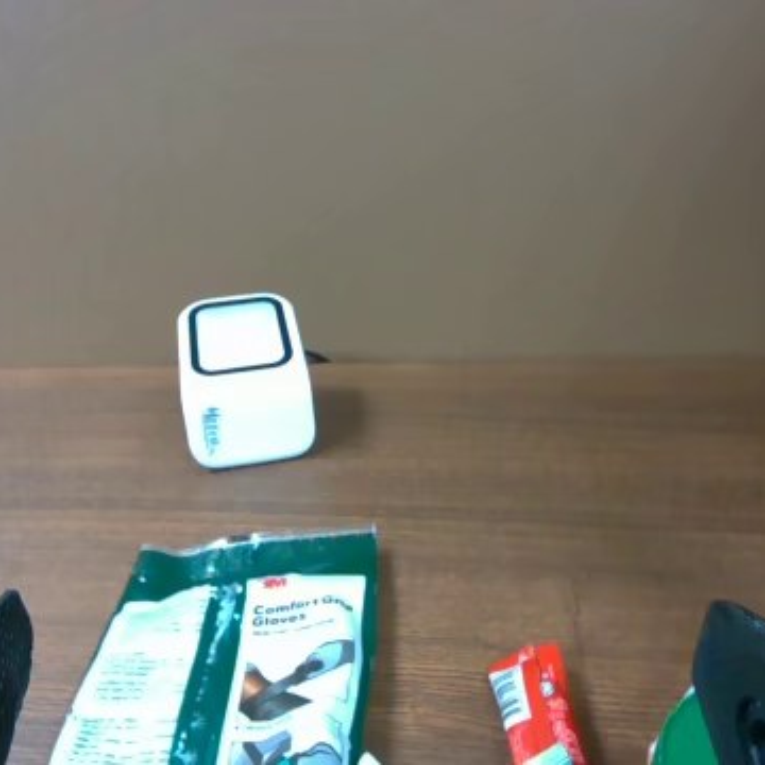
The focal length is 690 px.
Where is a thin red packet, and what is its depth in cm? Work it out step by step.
Position in the image: (528, 678)
Edges: (502, 717), (568, 702)
Apparent span = sqrt((568 - 502)**2 + (717 - 702)**2) = 68 px
Actual span ~ 2.7 cm
Distance from the camera = focal length * actual span / apparent span = 690 * 2.7 / 68 = 27.4 cm
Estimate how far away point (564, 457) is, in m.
0.470
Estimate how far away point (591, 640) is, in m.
0.327
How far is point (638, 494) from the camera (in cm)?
42.7
